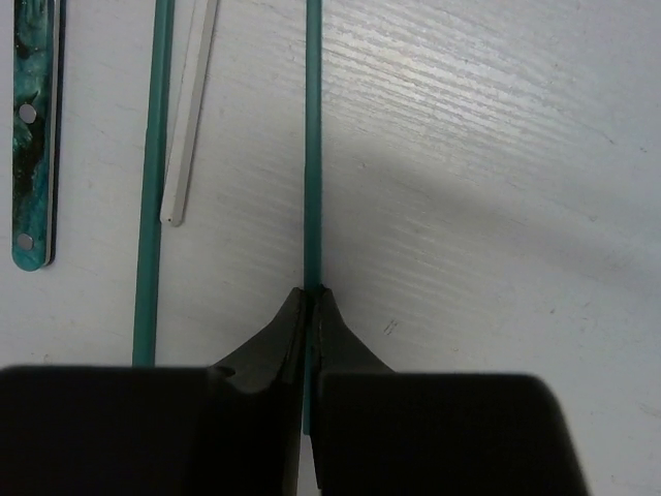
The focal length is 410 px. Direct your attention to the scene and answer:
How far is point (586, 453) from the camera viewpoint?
0.157 m

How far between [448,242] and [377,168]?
0.116 ft

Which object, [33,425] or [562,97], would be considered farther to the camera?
[562,97]

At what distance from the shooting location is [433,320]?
0.487ft

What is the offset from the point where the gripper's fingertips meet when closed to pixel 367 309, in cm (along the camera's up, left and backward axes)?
(-0.4, -2.0, 0.0)

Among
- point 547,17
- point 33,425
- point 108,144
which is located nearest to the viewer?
point 33,425

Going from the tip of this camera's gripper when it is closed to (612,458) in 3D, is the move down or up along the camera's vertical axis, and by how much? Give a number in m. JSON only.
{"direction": "down", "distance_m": 0.063}

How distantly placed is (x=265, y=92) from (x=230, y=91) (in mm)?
12

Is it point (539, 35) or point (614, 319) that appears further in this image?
point (614, 319)

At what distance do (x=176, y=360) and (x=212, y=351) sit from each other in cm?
1.6

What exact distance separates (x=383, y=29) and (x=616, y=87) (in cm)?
7.4

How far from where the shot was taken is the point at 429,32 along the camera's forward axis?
124 mm

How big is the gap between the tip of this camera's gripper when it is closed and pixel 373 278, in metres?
0.023

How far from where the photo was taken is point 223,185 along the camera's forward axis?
14.2 cm

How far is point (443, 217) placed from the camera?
0.139m

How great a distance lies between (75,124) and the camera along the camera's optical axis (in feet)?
0.465

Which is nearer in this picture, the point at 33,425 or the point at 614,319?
the point at 33,425

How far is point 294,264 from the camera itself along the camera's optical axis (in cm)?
14.7

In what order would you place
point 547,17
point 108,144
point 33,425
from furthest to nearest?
point 108,144 > point 547,17 > point 33,425

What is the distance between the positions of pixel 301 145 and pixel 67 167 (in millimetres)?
87

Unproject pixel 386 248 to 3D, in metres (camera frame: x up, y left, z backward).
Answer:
(0.002, -0.020, -0.143)

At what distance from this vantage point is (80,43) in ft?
0.441

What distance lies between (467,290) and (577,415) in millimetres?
67

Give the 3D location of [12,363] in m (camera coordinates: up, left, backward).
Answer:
(-0.046, 0.135, -0.170)

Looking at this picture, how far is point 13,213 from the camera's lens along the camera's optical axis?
0.145m

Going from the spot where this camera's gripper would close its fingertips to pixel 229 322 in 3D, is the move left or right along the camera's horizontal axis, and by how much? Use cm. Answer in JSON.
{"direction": "left", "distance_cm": 3.3}

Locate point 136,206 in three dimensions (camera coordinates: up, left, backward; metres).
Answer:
(0.018, 0.071, -0.147)
